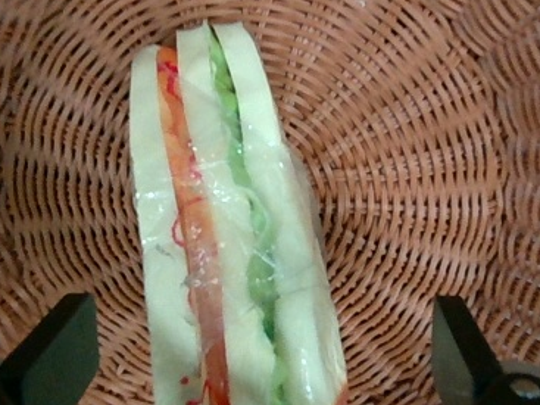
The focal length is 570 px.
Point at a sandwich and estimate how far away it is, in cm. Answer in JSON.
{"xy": [246, 352], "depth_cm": 14.7}
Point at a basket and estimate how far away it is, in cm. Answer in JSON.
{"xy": [446, 55], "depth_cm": 23.1}
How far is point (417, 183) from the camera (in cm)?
23.5
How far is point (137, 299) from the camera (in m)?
0.249
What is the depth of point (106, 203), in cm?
24.2
